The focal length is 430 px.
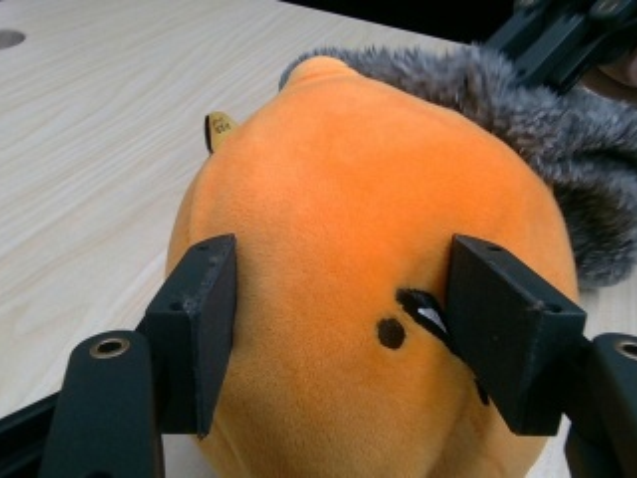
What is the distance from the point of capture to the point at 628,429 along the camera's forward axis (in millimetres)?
52

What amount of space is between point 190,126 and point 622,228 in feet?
0.798

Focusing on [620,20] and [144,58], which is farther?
[144,58]

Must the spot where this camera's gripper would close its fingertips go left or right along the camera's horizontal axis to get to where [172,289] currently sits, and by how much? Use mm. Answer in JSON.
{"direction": "left", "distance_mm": 30}

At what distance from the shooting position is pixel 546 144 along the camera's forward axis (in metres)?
0.144

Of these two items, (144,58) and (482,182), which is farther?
(144,58)

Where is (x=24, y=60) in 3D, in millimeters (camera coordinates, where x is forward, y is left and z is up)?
(334, 234, 142)

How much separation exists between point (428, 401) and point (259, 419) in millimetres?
34

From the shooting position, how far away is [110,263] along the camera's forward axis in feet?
0.643

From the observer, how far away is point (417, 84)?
0.149 metres

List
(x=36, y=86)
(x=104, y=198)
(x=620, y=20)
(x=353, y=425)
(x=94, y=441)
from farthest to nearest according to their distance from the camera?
1. (x=36, y=86)
2. (x=104, y=198)
3. (x=620, y=20)
4. (x=353, y=425)
5. (x=94, y=441)

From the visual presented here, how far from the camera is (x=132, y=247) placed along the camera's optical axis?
0.671ft

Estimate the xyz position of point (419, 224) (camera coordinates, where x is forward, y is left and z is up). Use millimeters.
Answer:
(94, -22, 3)

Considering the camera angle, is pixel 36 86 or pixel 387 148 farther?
pixel 36 86

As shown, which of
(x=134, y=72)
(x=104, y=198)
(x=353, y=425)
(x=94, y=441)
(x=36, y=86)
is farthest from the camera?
(x=134, y=72)

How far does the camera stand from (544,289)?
7.3 cm

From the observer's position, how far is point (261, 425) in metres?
0.086

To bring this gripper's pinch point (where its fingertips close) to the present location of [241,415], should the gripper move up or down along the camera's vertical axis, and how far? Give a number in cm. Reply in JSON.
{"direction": "down", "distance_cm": 2.8}

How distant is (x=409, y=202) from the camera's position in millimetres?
95

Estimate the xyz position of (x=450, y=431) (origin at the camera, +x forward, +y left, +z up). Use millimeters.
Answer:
(88, -27, -39)

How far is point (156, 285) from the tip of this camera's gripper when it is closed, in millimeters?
110

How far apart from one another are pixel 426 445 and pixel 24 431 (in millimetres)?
70

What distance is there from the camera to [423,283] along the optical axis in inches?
3.65

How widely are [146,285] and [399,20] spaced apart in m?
0.459

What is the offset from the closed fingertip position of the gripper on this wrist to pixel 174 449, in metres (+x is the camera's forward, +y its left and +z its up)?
(0.026, 0.053, -0.061)

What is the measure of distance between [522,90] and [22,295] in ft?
0.685

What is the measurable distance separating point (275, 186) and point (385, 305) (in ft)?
0.115
